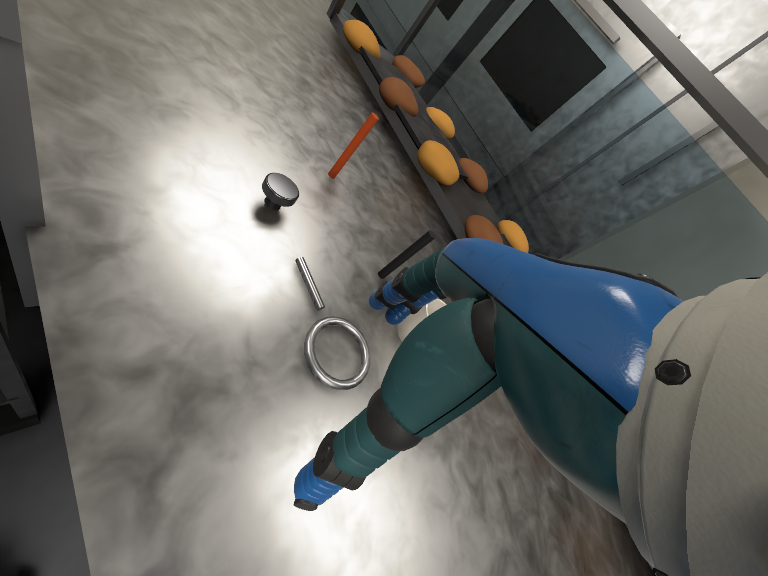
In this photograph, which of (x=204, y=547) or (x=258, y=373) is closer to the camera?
(x=204, y=547)

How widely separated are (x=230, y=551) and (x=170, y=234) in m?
0.386

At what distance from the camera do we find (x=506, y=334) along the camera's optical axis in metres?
0.071

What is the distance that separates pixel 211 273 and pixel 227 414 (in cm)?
19.5

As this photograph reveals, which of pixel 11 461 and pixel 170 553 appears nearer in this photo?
pixel 170 553

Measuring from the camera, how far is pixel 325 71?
3.380ft

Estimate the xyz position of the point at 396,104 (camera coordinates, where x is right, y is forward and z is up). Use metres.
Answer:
(0.045, 1.069, 0.666)

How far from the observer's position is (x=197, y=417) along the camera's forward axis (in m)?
0.332

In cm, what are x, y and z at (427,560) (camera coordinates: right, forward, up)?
(6.2, 42.2, -39.0)

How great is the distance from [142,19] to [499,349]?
35.28 inches

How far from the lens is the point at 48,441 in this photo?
86.2 cm

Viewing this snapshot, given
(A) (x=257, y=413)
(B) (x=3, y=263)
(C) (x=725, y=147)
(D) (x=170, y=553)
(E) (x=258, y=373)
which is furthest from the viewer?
(C) (x=725, y=147)

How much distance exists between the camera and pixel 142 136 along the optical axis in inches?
17.97

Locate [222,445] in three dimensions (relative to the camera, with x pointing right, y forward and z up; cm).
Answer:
(-18.3, 33.4, -17.9)

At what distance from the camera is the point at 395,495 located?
439 mm

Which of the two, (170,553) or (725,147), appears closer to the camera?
(170,553)

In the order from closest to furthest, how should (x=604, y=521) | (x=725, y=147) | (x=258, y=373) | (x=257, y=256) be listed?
(x=258, y=373) → (x=257, y=256) → (x=604, y=521) → (x=725, y=147)

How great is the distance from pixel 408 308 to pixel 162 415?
0.981 feet

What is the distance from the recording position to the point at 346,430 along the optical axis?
0.111 m

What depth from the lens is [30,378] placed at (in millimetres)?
897

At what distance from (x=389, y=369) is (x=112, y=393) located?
349 mm

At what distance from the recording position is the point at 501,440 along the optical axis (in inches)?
26.17

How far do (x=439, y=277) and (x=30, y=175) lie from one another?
397 mm
